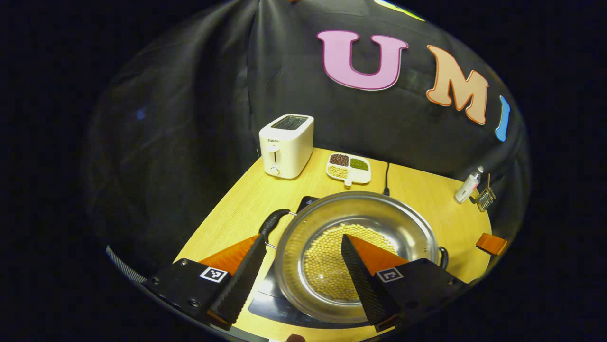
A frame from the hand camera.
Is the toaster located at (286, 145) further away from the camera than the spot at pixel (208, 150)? no
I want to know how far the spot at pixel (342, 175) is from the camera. roughly 47.6 cm
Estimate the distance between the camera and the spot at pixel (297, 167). roughly 45.5 cm
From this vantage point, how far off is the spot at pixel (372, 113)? roughly 47.9 cm
